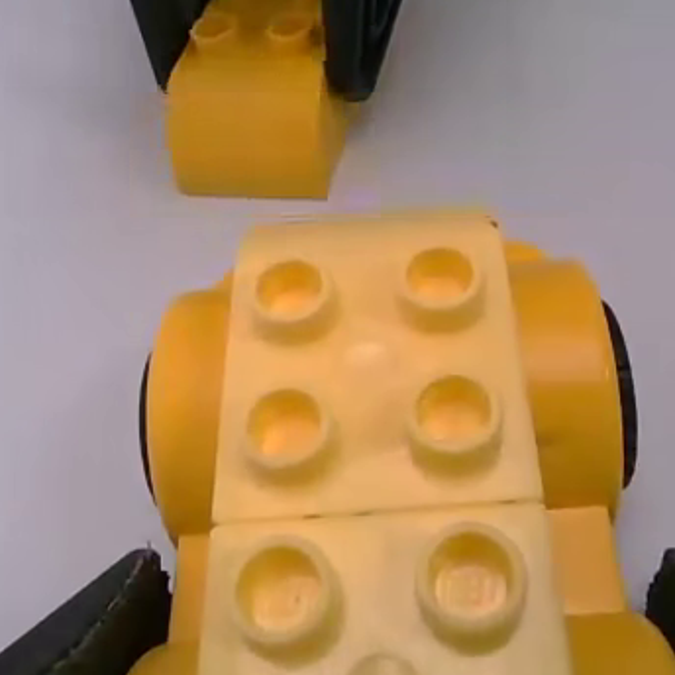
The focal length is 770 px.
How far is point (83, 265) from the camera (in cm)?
15.4
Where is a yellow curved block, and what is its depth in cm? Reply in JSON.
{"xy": [256, 124], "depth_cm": 15.0}
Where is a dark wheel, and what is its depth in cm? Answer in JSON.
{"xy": [613, 326], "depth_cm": 9.6}
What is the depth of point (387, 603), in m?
0.07
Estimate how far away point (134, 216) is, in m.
0.16
